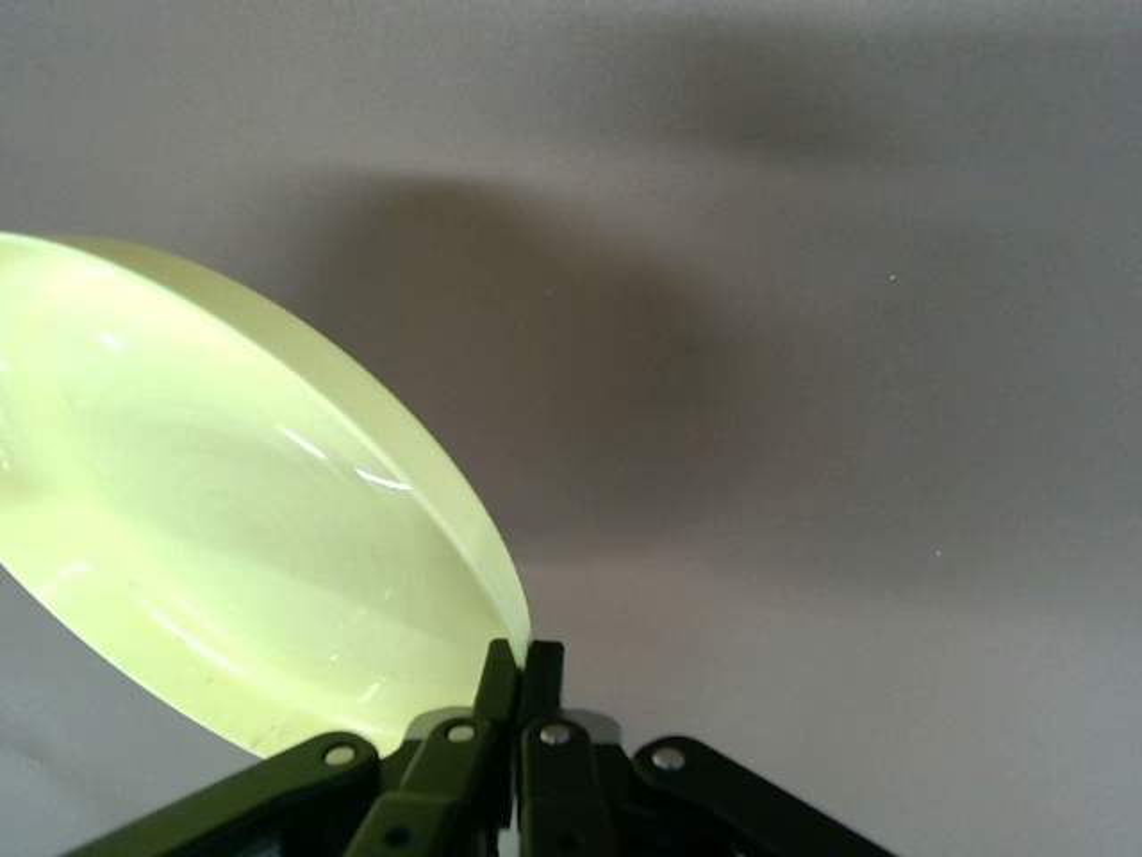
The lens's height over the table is 10.2 inches.
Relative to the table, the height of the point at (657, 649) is 0.0 inches.
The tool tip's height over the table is 6.0 inches.
